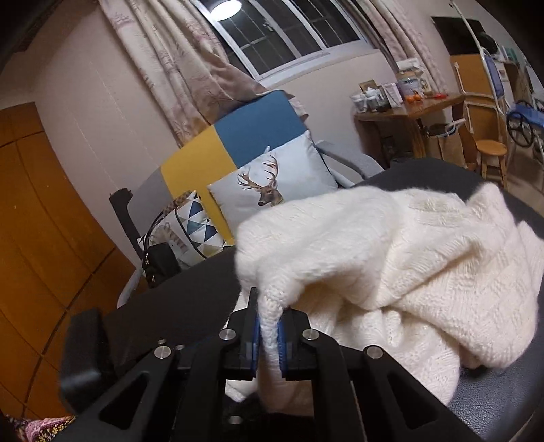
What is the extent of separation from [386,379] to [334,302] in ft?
0.26

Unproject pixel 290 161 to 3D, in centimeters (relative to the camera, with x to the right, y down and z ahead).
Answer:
(9.2, -31.8, 81.6)

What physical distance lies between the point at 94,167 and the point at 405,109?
78.33 inches

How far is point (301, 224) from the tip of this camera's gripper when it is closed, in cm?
7.2

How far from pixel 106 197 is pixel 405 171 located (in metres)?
1.78

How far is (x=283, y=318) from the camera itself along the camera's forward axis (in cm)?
9.6

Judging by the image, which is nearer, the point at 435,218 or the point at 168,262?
the point at 435,218

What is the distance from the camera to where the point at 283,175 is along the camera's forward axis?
0.82m

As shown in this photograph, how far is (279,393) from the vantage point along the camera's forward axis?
3.76 inches

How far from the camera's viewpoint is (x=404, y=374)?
0.169 ft

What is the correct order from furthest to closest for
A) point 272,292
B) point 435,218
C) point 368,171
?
point 368,171, point 435,218, point 272,292

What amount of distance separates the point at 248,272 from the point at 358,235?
7.8 centimetres

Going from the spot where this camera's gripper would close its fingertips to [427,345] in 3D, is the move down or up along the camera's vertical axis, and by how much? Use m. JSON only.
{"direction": "down", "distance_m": 0.033}

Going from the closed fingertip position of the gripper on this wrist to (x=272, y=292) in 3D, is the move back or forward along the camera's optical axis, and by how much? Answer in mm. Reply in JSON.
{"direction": "back", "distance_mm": 22}

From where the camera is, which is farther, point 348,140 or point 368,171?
point 348,140

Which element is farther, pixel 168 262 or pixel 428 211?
pixel 168 262

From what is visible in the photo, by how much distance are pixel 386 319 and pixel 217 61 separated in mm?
1070

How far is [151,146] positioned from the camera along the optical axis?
110.6cm

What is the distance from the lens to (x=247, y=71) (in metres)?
0.98

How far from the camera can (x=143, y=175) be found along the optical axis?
1195mm

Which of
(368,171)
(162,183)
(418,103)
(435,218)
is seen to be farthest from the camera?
(162,183)

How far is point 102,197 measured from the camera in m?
1.24

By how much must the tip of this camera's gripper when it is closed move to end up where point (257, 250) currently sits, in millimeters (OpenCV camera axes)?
(-8, -28, 27)

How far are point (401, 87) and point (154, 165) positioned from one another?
5.029 feet

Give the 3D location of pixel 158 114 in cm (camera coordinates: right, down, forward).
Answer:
(-67.9, -77.1, 100.7)

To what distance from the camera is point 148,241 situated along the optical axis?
1.01m

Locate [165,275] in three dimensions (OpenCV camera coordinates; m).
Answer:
(-0.476, 0.169, 0.886)
